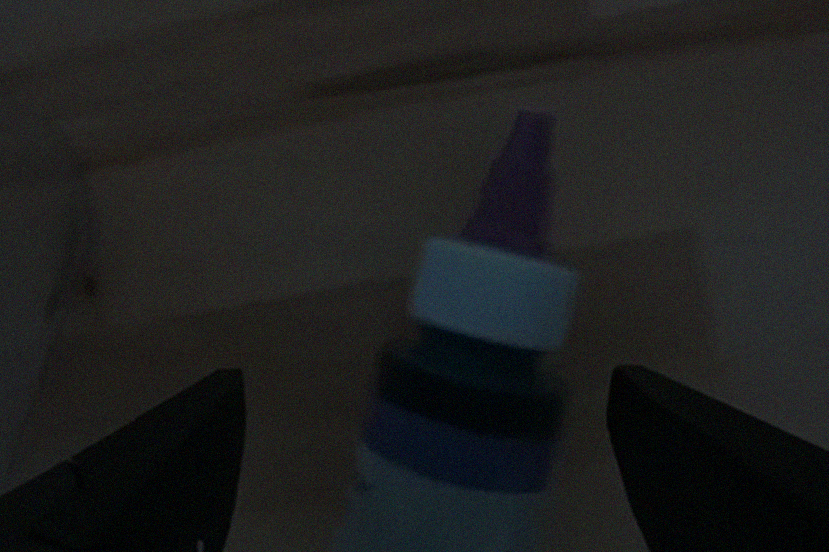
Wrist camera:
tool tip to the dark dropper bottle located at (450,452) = 0.7 cm
